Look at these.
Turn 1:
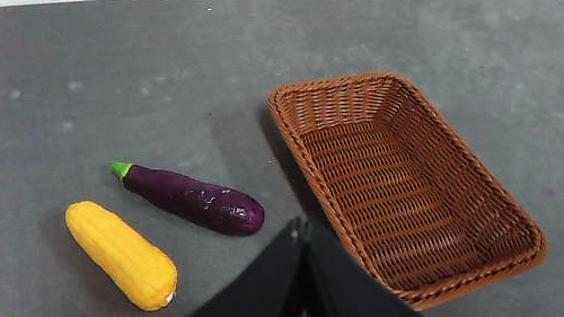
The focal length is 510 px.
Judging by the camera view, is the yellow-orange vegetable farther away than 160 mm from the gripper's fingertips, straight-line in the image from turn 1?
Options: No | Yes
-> Yes
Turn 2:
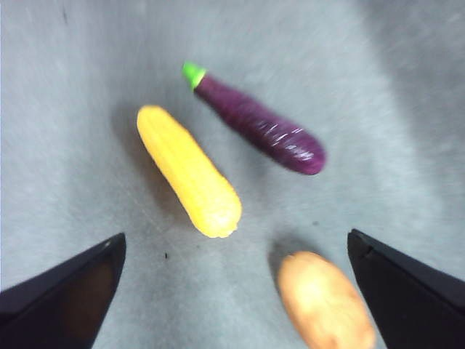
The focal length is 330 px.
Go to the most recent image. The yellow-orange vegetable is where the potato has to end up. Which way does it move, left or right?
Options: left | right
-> left
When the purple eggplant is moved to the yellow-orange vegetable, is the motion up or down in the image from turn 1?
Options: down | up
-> down
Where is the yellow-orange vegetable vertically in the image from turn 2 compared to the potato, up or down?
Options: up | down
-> up
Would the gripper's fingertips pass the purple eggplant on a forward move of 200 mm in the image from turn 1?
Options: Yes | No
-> No
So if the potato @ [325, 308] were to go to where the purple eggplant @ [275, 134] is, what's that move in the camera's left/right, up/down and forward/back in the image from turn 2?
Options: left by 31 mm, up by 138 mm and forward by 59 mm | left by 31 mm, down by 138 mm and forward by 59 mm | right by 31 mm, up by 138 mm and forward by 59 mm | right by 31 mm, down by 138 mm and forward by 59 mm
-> left by 31 mm, up by 138 mm and forward by 59 mm
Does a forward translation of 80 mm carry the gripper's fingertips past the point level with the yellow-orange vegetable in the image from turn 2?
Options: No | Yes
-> No
